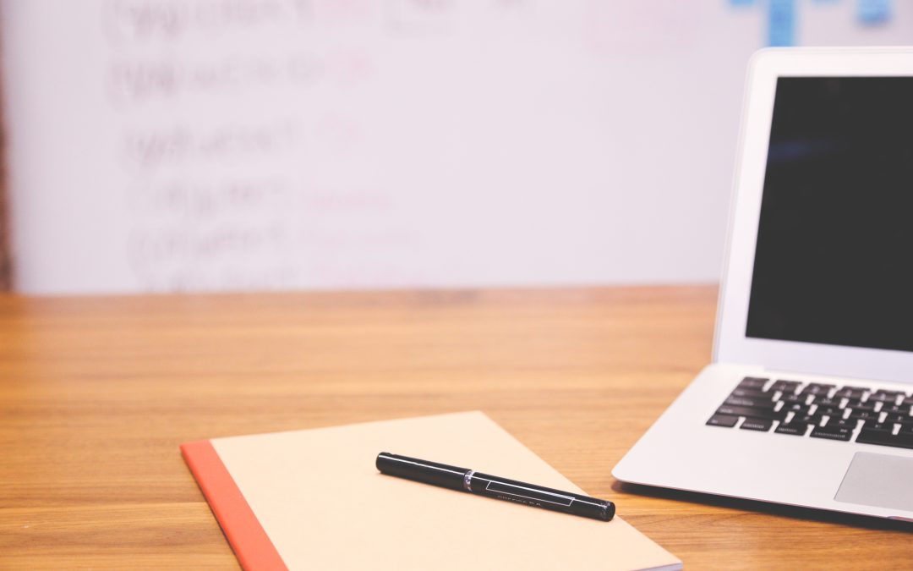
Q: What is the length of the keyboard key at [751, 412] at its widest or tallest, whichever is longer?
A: 0.040m
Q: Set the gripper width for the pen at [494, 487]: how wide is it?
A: 0.010m
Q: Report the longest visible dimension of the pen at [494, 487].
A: 0.125m
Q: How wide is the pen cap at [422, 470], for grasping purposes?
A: 0.011m
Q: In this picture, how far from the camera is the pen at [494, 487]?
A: 0.700m
